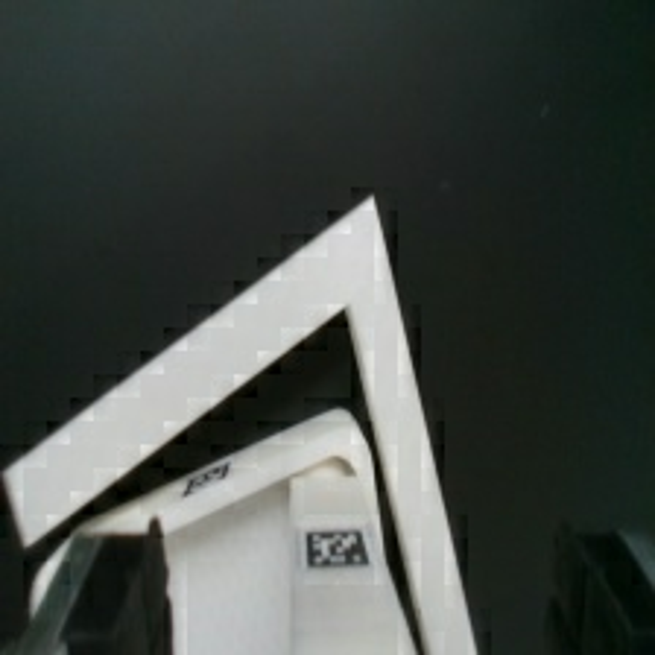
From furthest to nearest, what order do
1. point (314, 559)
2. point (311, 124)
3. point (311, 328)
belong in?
point (311, 124)
point (311, 328)
point (314, 559)

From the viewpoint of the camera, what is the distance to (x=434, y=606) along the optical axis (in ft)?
0.700

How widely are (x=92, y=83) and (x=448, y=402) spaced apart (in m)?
0.194

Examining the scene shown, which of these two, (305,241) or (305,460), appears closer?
(305,460)

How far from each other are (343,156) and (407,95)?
0.036m

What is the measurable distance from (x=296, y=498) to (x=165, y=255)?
0.311ft

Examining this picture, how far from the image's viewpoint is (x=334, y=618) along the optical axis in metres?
0.130

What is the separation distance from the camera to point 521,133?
23.5cm

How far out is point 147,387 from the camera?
7.78 inches

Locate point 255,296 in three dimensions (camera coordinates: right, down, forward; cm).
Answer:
(-3.3, -0.6, 20.0)

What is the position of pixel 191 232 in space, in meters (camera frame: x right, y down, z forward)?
(-0.068, -0.024, 0.224)

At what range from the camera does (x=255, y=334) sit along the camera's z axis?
0.200 m

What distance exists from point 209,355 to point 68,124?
0.094 meters

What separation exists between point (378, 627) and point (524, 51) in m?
0.184

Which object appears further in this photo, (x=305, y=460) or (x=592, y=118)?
(x=592, y=118)

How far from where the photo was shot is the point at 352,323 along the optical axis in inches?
8.05

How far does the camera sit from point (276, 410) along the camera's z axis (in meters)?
0.230

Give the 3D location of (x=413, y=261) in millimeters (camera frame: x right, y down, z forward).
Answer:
(41, -17, 234)

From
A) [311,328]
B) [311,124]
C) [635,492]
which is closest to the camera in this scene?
[311,328]

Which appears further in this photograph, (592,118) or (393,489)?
(592,118)

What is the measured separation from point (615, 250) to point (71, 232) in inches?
10.71

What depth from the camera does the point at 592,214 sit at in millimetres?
240

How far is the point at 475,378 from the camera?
23.9 cm
